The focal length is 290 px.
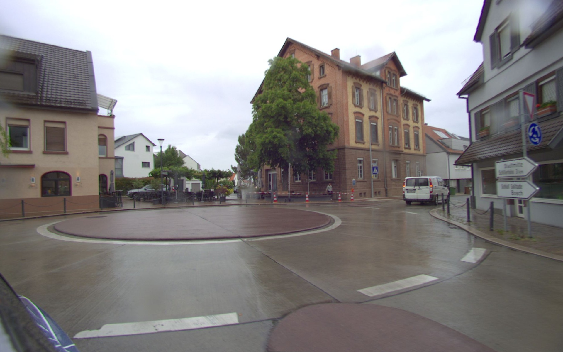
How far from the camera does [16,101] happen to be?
1750cm

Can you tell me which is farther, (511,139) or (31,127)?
(31,127)

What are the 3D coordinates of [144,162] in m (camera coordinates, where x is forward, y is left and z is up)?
(46.42, 21.11, 1.96)

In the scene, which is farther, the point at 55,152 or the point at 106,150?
the point at 106,150

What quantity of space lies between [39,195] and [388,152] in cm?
3075

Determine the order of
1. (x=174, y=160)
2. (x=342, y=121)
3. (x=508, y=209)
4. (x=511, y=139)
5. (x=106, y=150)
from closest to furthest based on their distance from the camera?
(x=511, y=139) < (x=508, y=209) < (x=106, y=150) < (x=342, y=121) < (x=174, y=160)

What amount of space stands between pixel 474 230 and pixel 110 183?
23.1 m

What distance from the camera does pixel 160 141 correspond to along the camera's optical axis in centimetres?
2261

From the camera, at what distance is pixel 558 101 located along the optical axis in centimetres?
848

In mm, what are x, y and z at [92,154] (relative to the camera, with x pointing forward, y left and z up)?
(19915, 12592, 1375)

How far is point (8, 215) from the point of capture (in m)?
16.8

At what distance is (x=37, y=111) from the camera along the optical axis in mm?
18325

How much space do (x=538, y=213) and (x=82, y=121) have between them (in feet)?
79.7

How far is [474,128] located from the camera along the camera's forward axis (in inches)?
540

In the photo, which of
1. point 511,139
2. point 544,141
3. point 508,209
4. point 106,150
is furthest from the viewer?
point 106,150

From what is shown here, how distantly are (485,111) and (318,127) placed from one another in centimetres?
1262

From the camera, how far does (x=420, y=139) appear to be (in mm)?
39010

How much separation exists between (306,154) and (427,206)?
1038cm

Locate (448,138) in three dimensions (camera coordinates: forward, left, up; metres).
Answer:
(50.73, -29.75, 6.19)

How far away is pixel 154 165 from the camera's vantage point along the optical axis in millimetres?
56880

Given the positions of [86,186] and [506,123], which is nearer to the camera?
[506,123]

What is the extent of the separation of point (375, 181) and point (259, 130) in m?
13.8

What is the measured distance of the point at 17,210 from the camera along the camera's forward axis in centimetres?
1750
